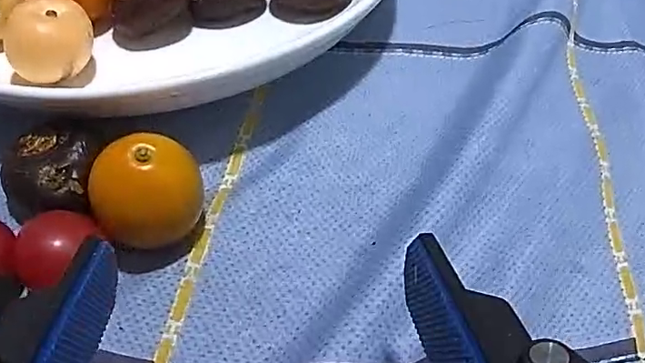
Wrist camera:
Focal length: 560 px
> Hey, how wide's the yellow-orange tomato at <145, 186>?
About 3.6 centimetres
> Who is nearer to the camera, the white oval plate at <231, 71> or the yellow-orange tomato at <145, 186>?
The yellow-orange tomato
